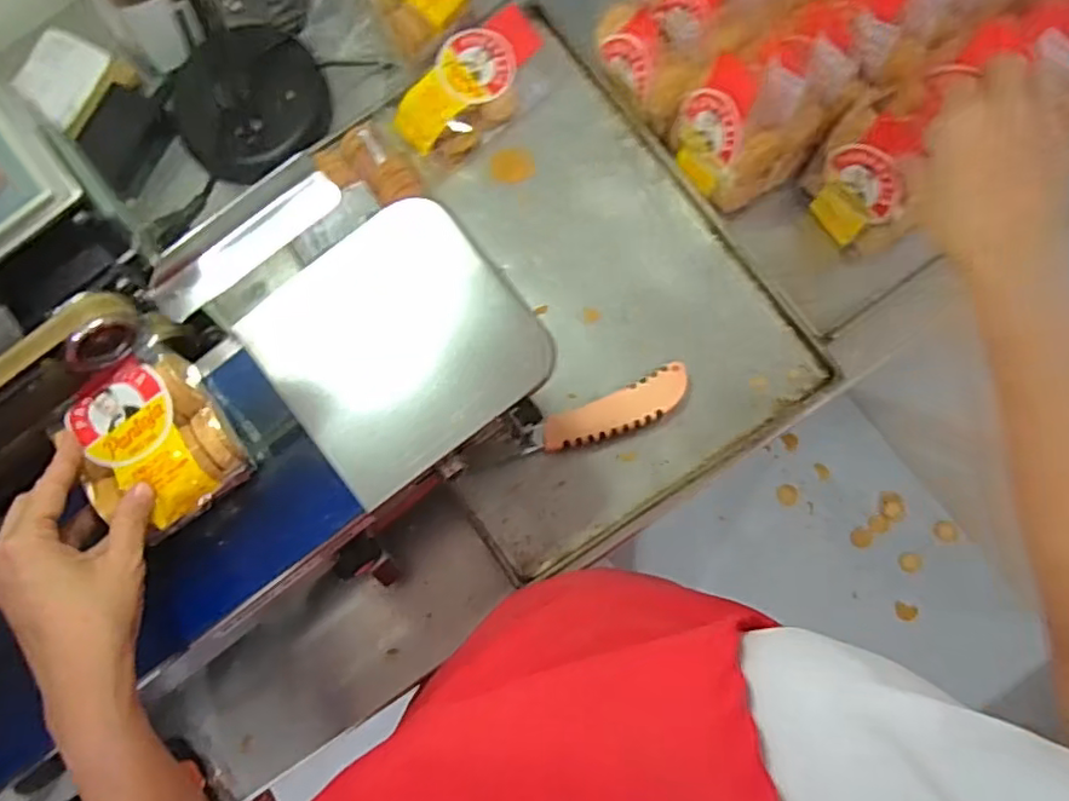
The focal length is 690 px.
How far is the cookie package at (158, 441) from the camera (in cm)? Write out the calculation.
Edges: (100, 374), (194, 517)
True size ≈ 10.4 cm
Size in pixels = sqrt((194 - 100)^2 + (517 - 374)^2) = 171 px
Depth = focal length * true size / size in pixels = 690 * 10.4 / 171 = 42.0 cm
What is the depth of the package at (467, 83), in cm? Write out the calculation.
Edges: (527, 16), (416, 154)
True size ≈ 15.6 cm
Size in pixels = sqrt((527 - 416)^2 + (154 - 16)^2) = 177 px
Depth = focal length * true size / size in pixels = 690 * 15.6 / 177 = 60.8 cm
